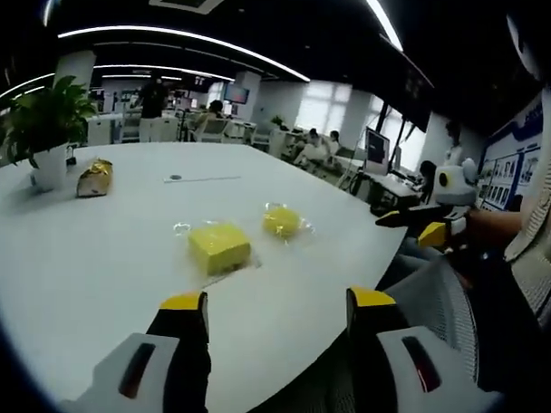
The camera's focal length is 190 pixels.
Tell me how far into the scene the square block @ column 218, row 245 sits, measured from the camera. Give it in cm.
28.1
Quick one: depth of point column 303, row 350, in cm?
19.3
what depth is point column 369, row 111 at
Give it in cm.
407.7
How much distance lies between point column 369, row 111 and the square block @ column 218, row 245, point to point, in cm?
517.8
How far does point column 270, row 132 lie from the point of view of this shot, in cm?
409.6
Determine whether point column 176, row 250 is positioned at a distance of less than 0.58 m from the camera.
yes
